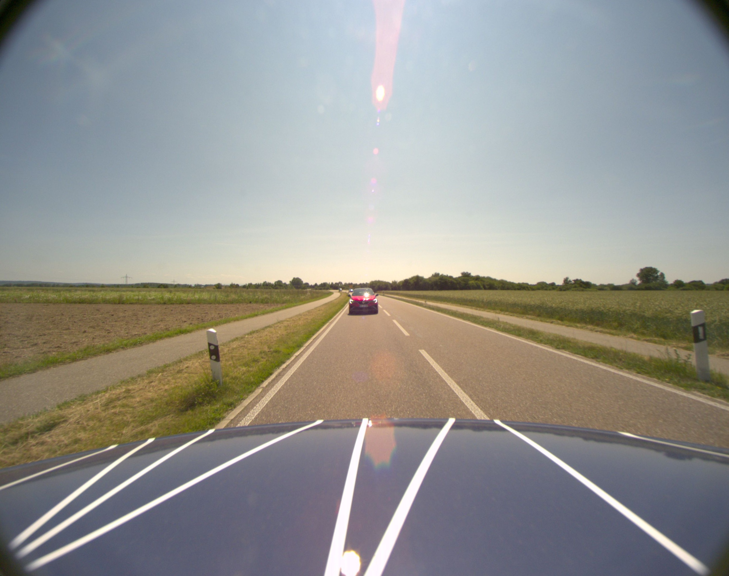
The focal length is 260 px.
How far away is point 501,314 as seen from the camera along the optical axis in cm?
1945

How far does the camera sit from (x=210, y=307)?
26.7 meters

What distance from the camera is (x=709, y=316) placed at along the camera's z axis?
9086mm

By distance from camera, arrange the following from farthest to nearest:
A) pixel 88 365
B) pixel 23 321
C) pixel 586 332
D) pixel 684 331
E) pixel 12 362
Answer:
pixel 23 321 → pixel 586 332 → pixel 684 331 → pixel 12 362 → pixel 88 365

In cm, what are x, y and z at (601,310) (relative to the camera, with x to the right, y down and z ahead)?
(1181, 99, 1285)

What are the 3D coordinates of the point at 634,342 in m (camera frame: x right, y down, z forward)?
(10.41, 1.99, 9.90)

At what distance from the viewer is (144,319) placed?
56.5ft

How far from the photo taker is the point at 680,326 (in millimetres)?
9675

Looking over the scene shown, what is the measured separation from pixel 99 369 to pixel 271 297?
106 feet

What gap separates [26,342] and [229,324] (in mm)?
7317

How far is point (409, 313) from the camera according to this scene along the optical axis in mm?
15986

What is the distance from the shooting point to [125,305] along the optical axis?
1202 inches

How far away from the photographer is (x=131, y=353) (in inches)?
321

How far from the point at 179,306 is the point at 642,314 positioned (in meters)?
37.7

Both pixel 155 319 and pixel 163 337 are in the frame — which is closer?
pixel 163 337

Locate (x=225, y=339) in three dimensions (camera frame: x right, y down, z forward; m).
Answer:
(-5.63, 1.95, 10.30)

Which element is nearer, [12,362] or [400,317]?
[12,362]

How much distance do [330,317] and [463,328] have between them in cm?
741

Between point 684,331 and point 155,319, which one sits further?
point 155,319

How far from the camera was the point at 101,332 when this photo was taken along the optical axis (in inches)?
495

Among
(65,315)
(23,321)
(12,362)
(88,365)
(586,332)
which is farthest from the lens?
(65,315)

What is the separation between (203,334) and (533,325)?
1701 centimetres

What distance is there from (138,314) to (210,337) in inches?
581
